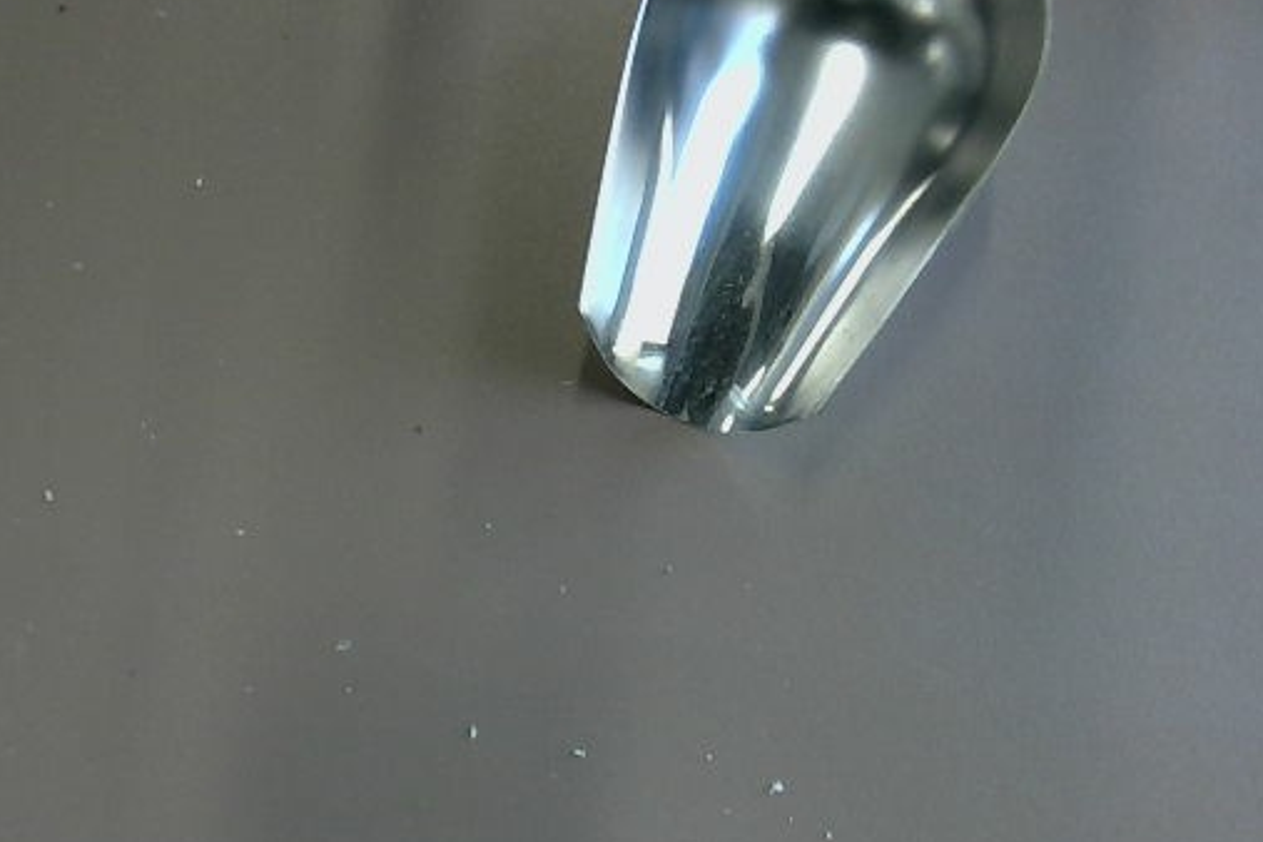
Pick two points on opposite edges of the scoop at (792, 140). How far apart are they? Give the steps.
True size ≈ 9.0 cm
Endpoints: (621, 98), (978, 187)
Size in the image = √((978 − 621)² + (187 − 98)²) = 368 px
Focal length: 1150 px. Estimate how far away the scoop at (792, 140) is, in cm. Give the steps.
Depth = focal length × true size / size in the image = 1150 × 9.0 / 368 = 28.1 cm
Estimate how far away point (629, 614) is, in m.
0.306
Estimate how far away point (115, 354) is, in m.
0.326
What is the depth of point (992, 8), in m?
0.281
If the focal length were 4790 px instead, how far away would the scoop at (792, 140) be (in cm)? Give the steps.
Depth = focal length × true size / size in the image = 4790 × 9.0 / 368 = 117.1 cm
